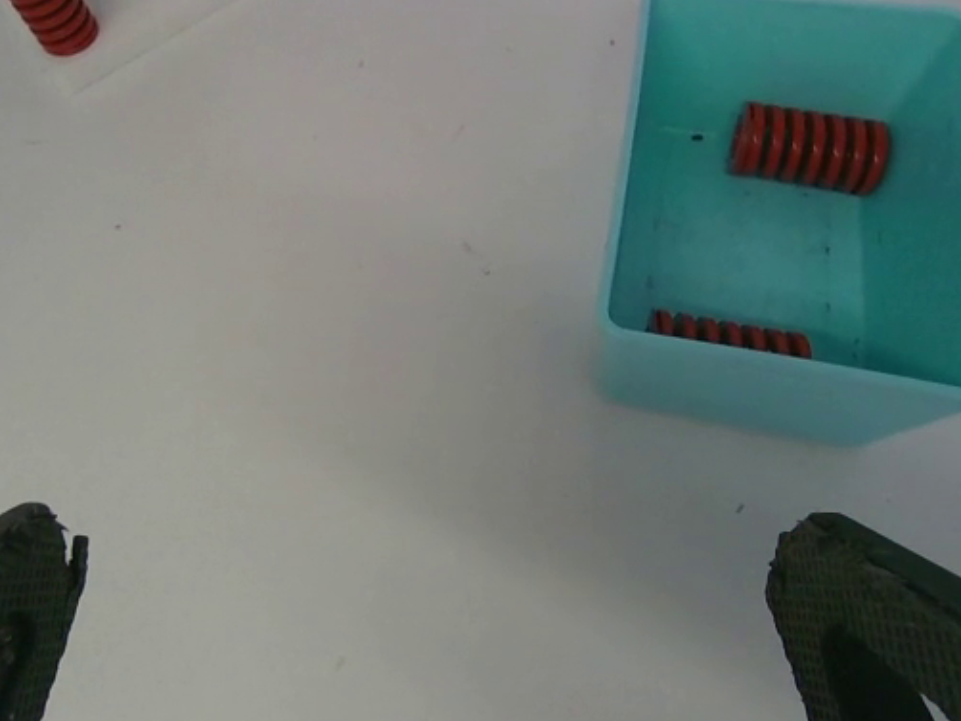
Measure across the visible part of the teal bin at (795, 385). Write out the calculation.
Actual span ≈ 15.3 cm
Opposite edges: (798, 437), (835, 0)
Span in pixels = sqrt((835 - 798)^2 + (437 - 0)^2) = 439 px
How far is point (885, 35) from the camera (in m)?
0.261
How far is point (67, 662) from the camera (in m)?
0.252
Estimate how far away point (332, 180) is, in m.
0.339
